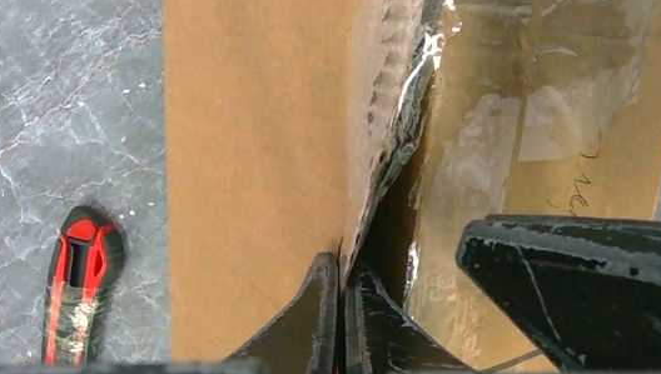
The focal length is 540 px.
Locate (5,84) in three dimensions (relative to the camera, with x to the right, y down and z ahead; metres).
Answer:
(-0.198, -0.063, 0.337)

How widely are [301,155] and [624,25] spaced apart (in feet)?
0.29

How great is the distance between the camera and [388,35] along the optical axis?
11.3 centimetres

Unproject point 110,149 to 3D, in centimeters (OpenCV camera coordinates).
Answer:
(-13.3, -2.3, 33.4)

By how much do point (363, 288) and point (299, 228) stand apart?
4.1cm

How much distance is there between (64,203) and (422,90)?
0.30 m

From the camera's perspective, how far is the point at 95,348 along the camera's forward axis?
0.35m

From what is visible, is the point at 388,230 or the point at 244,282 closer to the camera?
the point at 388,230

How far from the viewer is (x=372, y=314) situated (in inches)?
3.89

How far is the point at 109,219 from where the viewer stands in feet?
1.11

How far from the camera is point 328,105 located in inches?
5.47

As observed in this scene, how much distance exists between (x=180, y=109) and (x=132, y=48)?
16.6 centimetres

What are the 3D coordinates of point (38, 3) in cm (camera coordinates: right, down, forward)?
(-17.3, -10.9, 32.8)

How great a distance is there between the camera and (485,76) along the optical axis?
111mm

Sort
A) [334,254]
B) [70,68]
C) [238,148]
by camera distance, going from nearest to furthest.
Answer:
1. [334,254]
2. [238,148]
3. [70,68]

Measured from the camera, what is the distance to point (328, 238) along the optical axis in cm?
14.3

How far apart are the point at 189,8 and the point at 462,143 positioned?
0.364 feet

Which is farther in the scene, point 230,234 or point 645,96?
point 230,234

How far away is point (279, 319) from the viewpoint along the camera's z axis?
0.320 feet

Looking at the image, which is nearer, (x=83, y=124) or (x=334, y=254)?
(x=334, y=254)

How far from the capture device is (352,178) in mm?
125

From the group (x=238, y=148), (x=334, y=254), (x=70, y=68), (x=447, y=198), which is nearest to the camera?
(x=447, y=198)

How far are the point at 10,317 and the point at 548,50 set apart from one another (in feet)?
1.21
